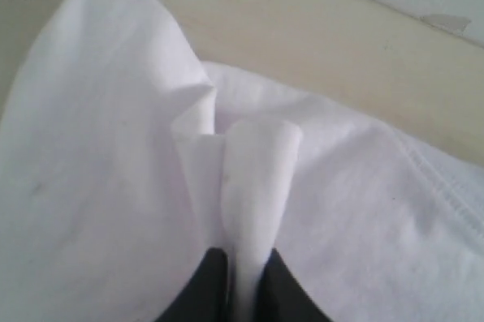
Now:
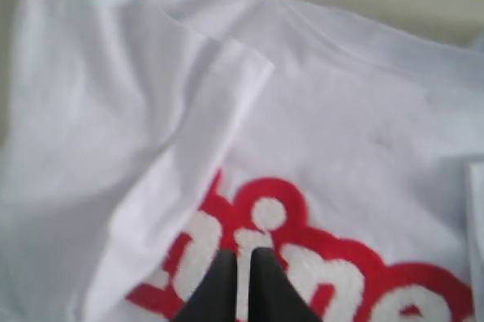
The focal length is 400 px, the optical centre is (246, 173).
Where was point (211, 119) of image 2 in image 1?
hidden
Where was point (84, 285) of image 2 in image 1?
out of view
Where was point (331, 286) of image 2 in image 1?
out of view
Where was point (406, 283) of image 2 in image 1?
out of view
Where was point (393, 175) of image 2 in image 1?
out of view
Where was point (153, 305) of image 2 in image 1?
out of view
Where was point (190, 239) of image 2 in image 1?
out of view
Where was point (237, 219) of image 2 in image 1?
out of view
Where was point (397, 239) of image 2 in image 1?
out of view
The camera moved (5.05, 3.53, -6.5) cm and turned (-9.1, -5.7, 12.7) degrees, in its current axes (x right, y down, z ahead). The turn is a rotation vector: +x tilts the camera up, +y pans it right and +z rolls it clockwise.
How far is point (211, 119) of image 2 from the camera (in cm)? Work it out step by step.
Match in image 1: hidden, so can't triangulate
Depth ≈ 21.2 cm
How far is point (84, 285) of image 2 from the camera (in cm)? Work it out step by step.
Match in image 1: out of view, so can't triangulate
Depth ≈ 20.3 cm
